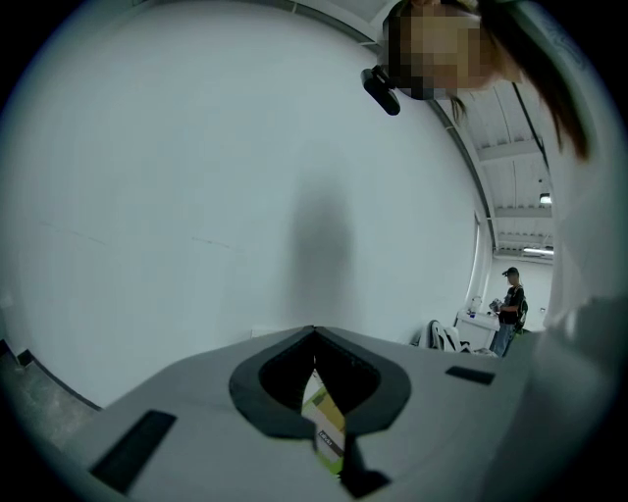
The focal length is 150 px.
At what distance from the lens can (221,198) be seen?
329 millimetres

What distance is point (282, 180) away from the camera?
15.42 inches

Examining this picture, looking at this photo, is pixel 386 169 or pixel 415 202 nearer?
pixel 386 169

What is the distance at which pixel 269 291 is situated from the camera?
1.294 feet

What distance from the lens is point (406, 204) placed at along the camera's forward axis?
0.63m

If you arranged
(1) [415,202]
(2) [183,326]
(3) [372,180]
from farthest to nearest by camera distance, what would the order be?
1. (1) [415,202]
2. (3) [372,180]
3. (2) [183,326]

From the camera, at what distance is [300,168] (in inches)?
16.23

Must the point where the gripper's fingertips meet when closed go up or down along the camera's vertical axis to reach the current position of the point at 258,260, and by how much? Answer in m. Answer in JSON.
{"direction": "up", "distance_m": 0.032}

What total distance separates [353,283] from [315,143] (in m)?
0.50

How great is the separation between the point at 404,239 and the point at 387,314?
358 millimetres

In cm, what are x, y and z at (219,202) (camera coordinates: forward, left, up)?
(32.8, 23.8, 12.7)

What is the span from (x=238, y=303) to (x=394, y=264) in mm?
619

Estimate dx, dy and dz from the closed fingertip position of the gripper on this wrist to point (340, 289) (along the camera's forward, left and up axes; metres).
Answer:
(0.382, -0.082, -0.074)

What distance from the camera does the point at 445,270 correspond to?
0.90m

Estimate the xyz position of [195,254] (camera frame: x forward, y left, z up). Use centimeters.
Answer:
(31.1, 29.2, -0.5)

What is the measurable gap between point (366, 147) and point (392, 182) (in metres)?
0.20

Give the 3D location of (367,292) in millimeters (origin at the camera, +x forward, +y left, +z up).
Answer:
(547, -210, -157)

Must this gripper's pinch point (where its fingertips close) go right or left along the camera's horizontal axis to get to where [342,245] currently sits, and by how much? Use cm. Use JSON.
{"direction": "right", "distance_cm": 9.0}

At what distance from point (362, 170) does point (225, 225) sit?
510 mm

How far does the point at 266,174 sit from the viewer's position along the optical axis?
0.37 meters

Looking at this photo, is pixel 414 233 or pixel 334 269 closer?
pixel 334 269

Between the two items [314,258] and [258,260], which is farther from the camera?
[314,258]

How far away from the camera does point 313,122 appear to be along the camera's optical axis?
0.42 metres

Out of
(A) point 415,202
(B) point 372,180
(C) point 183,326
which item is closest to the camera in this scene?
(C) point 183,326

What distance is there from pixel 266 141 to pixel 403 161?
676 mm

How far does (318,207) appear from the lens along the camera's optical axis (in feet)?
1.45

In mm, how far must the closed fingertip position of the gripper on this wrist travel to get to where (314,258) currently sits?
338
